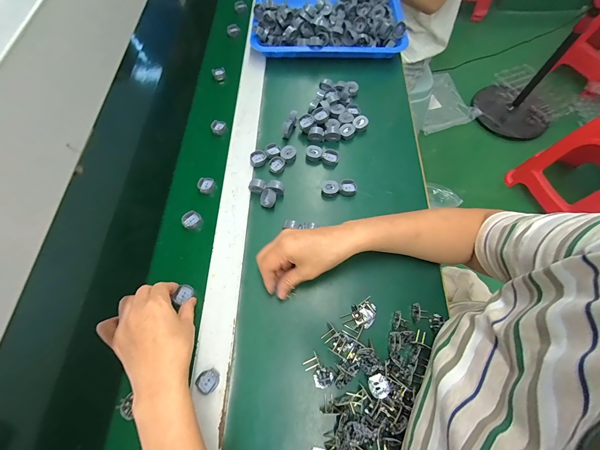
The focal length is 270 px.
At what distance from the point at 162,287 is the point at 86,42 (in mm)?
259

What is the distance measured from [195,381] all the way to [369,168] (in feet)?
1.35

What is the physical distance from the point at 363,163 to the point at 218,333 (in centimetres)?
35.7

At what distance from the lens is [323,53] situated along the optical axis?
54.7cm

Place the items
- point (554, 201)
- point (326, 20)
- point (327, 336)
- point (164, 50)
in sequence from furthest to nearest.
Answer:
point (164, 50)
point (554, 201)
point (326, 20)
point (327, 336)

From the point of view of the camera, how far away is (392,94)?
527 mm

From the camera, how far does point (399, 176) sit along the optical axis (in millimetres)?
465

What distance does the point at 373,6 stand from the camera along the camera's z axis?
22.96 inches

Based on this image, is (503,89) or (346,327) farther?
(503,89)

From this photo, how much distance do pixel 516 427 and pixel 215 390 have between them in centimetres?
31.0

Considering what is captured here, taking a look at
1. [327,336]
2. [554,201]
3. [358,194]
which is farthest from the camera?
[554,201]

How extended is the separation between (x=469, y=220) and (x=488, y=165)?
1379mm

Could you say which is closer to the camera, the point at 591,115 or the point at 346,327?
the point at 346,327

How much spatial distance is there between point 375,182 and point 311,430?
368mm

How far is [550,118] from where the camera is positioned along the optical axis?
1.37m

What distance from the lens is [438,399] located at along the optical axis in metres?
0.26

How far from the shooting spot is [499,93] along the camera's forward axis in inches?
56.57

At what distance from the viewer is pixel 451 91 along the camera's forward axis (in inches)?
55.51

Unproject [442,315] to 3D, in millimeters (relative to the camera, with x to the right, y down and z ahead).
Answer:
(198, 125, 370)

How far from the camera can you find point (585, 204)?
102.6cm

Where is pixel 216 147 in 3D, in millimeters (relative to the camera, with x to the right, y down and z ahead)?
(-155, -144, 494)

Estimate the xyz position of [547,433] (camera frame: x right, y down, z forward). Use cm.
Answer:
(18.3, 15.4, 19.7)

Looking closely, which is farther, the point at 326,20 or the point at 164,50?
the point at 164,50
